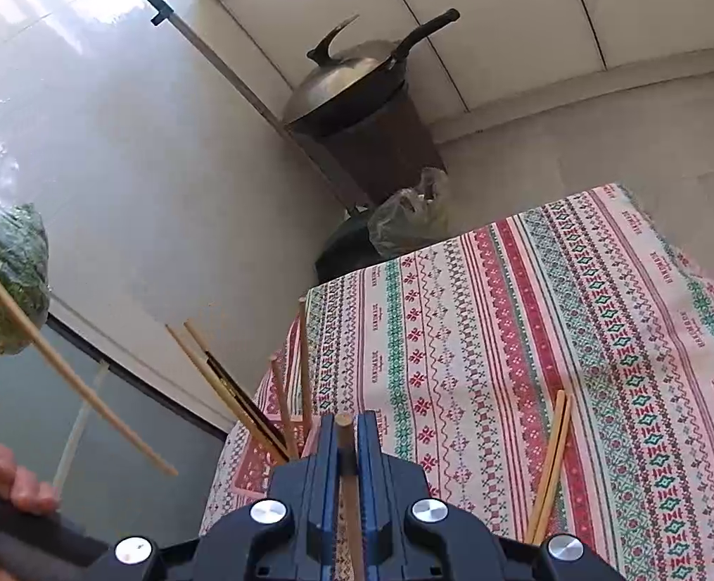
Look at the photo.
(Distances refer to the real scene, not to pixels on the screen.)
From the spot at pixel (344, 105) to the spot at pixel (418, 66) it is 33.6 centimetres.
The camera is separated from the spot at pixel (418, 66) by 100.4 centimetres.
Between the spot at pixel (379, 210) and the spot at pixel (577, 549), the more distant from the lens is the spot at pixel (379, 210).
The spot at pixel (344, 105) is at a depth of 81.1 centimetres.
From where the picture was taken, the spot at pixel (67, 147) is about 54.3 centimetres away.
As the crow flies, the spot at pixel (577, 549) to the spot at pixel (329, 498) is 5.1 centimetres.
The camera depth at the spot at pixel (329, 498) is 8.2 centimetres.
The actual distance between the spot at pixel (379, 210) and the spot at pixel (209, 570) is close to 78.1 centimetres.
